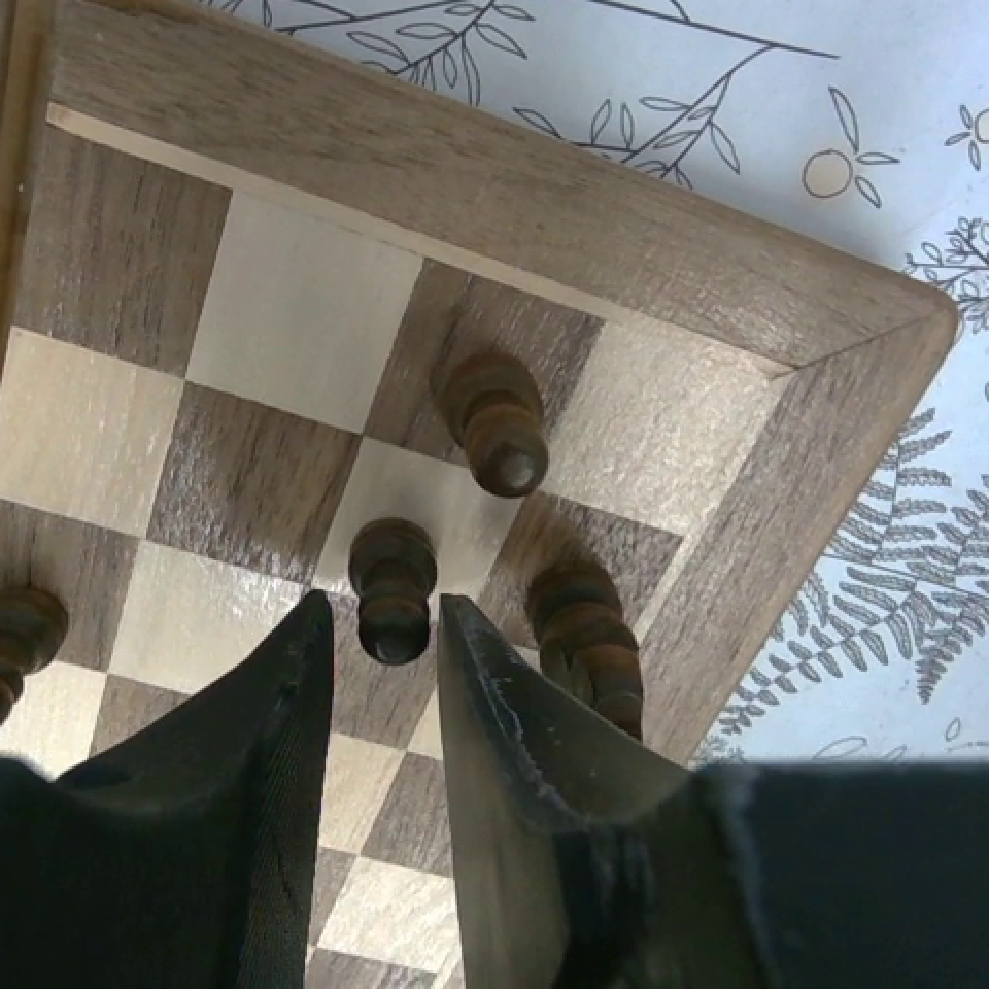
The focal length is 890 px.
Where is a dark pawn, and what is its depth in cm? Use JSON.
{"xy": [392, 565], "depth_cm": 14.7}
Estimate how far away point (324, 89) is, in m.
0.12
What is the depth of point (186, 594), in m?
0.16
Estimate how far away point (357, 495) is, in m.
0.15
